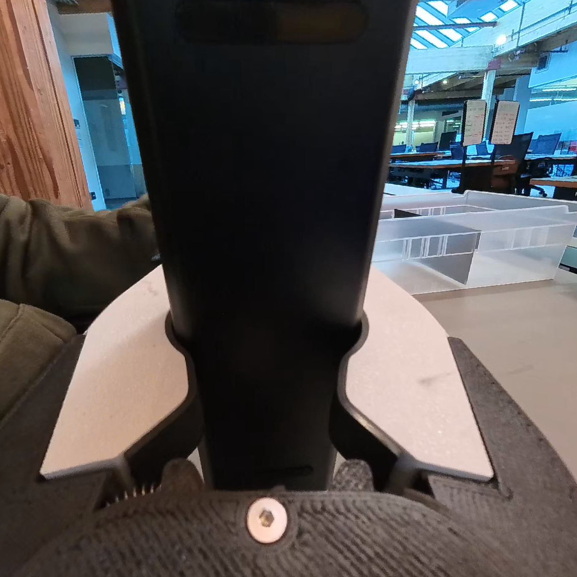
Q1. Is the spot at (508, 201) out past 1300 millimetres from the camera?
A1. no

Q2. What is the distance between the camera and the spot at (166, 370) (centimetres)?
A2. ~8 centimetres

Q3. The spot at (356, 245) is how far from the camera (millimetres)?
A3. ~77 millimetres

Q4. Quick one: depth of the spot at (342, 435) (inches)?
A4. ~3 inches

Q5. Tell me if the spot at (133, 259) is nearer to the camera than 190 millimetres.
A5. no

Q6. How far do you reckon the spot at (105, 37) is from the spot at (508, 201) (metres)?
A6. ~5.84 metres

